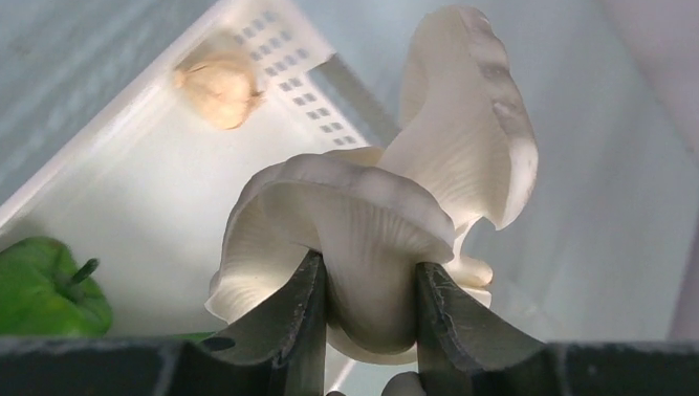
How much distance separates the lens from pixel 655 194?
0.71m

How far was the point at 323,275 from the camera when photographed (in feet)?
0.40

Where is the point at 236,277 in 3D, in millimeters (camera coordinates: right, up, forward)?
(-38, -27, 154)

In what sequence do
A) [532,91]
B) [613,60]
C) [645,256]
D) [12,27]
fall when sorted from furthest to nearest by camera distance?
[645,256] > [613,60] > [532,91] > [12,27]

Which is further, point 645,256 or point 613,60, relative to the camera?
point 645,256

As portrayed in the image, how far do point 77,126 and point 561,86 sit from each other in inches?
20.69

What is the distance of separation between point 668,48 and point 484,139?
2.206 ft

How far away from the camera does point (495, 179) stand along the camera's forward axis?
0.14m

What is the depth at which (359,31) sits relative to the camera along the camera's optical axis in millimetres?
398

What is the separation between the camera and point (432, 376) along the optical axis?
0.291ft

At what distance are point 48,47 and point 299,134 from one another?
168mm

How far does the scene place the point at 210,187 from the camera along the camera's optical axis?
13.06 inches

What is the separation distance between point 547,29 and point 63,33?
0.50m

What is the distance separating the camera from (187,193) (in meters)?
0.32

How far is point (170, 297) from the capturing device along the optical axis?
0.32 m

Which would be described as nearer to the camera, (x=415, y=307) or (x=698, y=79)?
(x=415, y=307)

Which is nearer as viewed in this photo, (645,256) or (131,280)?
(131,280)

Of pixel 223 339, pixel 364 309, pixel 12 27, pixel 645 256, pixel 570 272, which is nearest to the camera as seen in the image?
pixel 223 339

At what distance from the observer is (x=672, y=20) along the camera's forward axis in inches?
22.67

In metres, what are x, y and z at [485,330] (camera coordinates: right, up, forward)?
(0.024, -0.024, 0.079)

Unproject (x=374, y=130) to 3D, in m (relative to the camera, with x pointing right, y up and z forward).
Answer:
(0.018, 0.047, 0.316)

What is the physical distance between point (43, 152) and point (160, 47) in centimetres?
9.9

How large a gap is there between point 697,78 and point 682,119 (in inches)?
4.34
